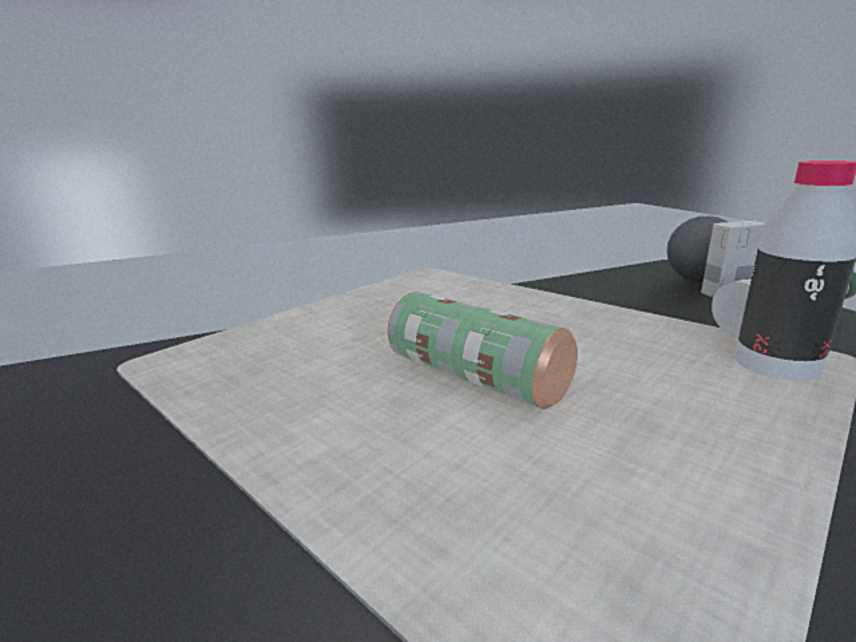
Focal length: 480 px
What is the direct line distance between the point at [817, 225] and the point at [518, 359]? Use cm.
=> 20 centimeters
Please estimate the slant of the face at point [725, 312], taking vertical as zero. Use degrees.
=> 0 degrees
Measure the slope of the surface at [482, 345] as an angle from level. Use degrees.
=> 60 degrees
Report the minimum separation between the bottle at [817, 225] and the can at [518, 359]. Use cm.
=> 13 centimeters
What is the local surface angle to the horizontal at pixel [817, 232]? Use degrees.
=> 65 degrees
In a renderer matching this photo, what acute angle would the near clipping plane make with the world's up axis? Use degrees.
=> 21 degrees
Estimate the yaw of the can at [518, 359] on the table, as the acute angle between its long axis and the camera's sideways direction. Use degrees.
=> 42 degrees
